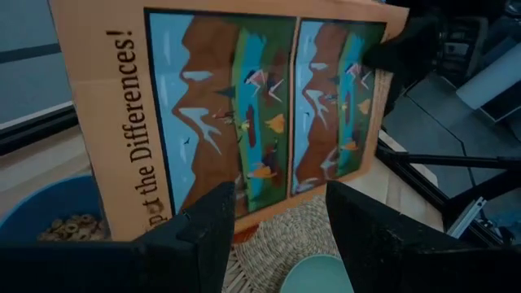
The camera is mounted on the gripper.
The forward offset of the blue bowl near <67, 198> from the gripper's fingertips along the gripper's pointing direction is 13.1 centimetres.
From the hand's current position, the blue bowl near <67, 198> is to the left.
For pointing at the blue bowl near <67, 198>, the required shift in the wrist image is down.
